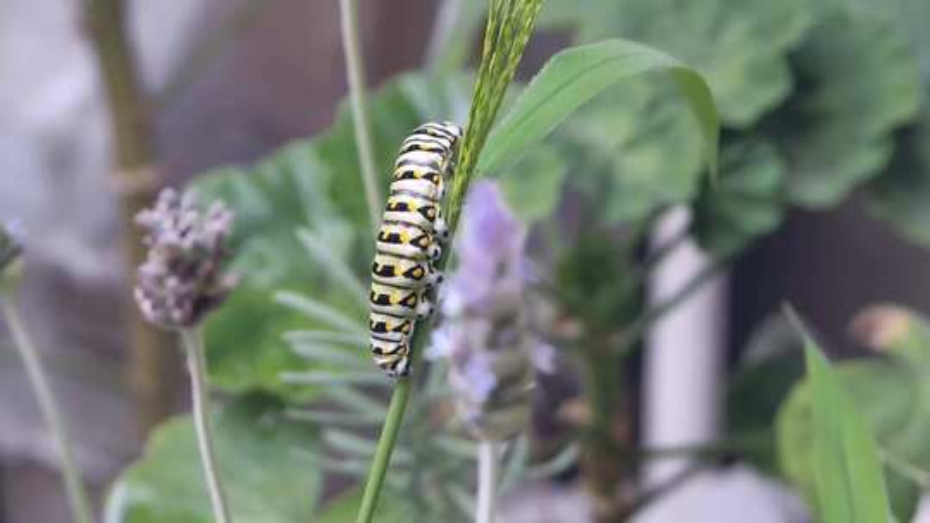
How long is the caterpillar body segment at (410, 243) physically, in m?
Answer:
0.039 metres
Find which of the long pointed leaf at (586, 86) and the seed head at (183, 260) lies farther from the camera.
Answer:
the seed head
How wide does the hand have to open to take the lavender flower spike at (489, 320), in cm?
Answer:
1.5 centimetres
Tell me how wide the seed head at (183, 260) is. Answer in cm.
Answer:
1.5 centimetres
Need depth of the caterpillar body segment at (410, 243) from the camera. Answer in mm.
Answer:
254 millimetres
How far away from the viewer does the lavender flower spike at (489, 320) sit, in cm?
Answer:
29.1 centimetres
